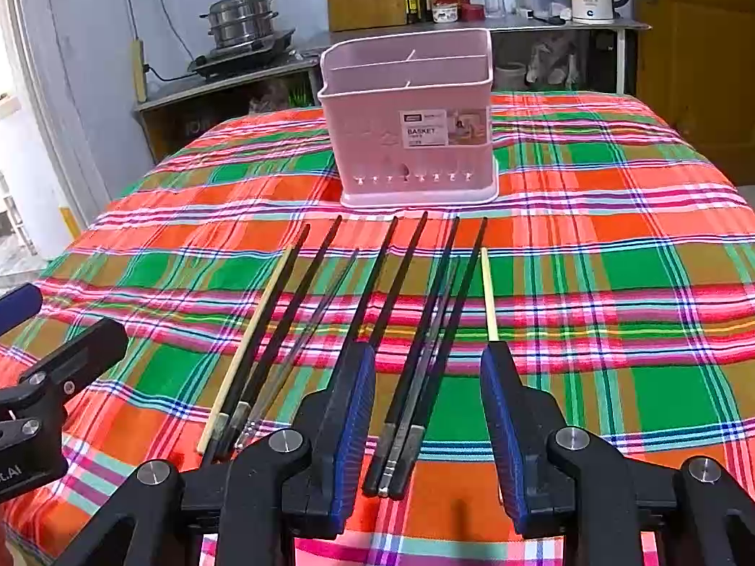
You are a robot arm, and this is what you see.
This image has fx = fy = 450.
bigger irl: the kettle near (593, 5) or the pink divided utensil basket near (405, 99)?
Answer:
The kettle.
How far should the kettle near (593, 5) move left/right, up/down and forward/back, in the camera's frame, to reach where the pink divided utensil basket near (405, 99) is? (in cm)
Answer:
Left 57.0 centimeters; down 66.6 centimeters; back 88.3 centimeters.
